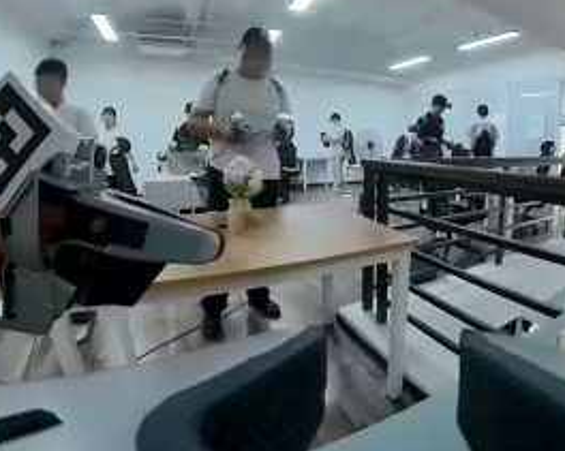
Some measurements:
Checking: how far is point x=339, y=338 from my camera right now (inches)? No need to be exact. Looks like 70 in.
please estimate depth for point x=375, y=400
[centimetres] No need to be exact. Approximately 130 cm.
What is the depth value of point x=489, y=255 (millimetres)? 2415 mm, roughly.
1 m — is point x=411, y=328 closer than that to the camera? No
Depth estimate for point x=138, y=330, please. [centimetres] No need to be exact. Approximately 204 cm.
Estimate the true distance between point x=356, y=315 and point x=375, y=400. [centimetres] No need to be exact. It comes to 59 cm.
